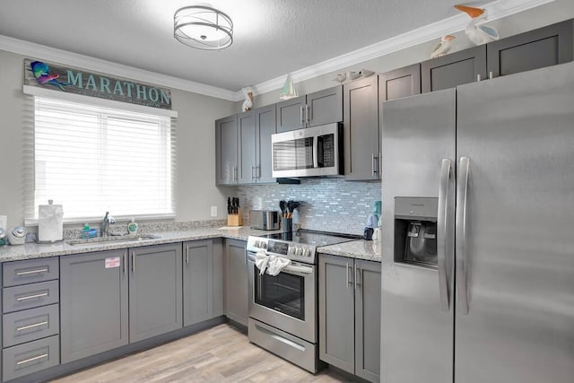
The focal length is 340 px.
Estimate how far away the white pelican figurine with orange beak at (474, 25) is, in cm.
212.3
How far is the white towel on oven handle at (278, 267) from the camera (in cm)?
263.1
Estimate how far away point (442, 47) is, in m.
2.262
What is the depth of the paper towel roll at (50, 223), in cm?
271.1
